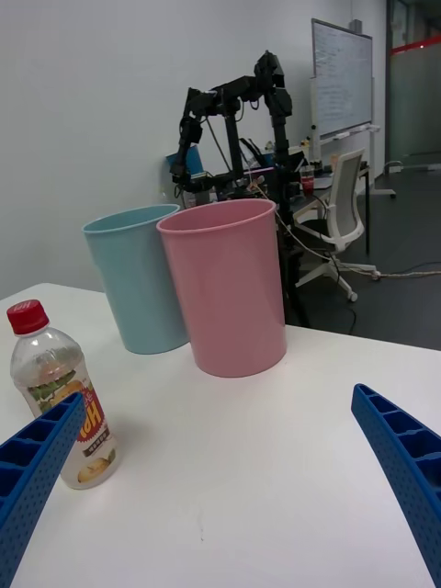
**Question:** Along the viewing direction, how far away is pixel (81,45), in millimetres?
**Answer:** 1651 millimetres

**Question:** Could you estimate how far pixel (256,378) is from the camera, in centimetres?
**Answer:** 50.8 centimetres

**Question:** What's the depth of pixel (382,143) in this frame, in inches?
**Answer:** 230.7 inches

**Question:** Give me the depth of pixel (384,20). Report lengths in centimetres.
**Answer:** 539.0 centimetres

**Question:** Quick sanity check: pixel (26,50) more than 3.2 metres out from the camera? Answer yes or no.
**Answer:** no

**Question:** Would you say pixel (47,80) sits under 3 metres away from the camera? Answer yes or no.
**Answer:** yes

